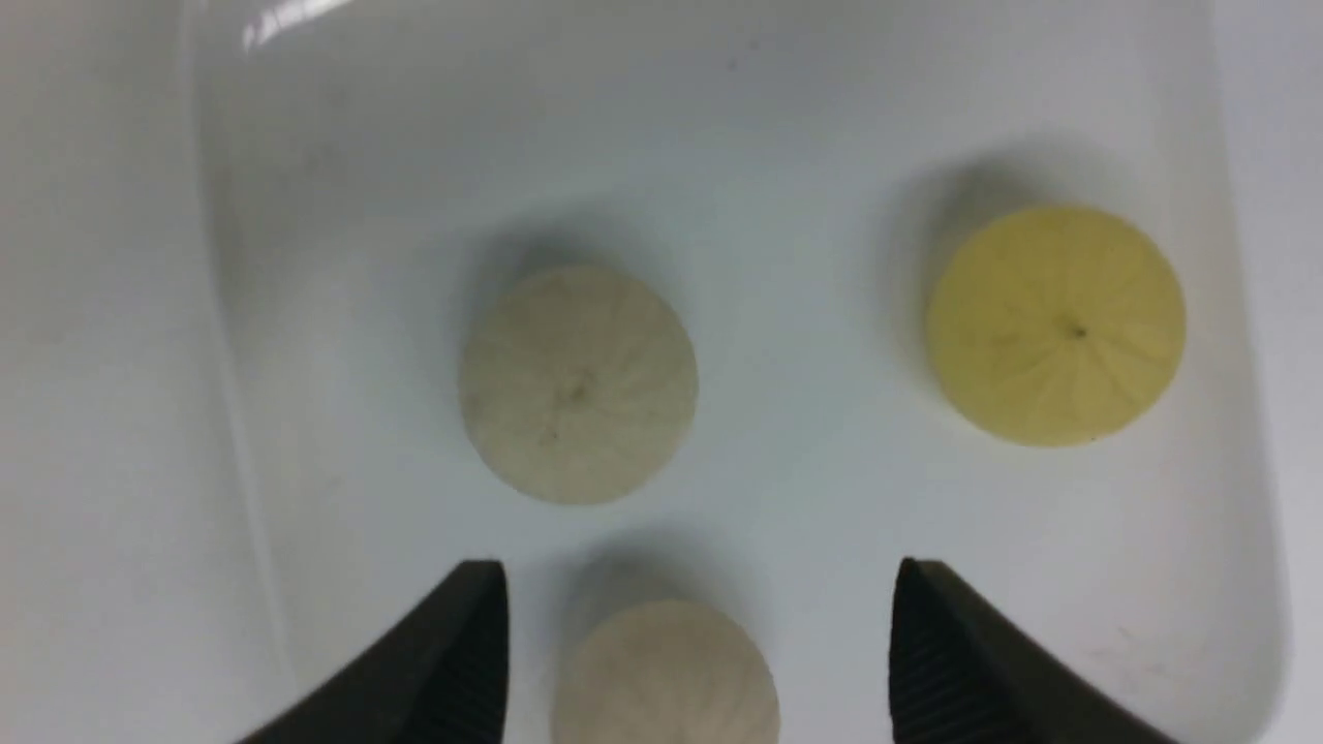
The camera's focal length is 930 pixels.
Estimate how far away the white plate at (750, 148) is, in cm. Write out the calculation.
Real size ≈ 26.1 cm
Edge pixels: (237, 372), (1252, 370)
Size in pixels = √((1252 - 237)² + (372 - 370)²) = 1015 px
Depth = focal length · real size / size in pixels = 930 · 26.1 / 1015 = 23.9 cm
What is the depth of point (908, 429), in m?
0.241
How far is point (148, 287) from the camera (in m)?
0.222
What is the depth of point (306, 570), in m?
0.227
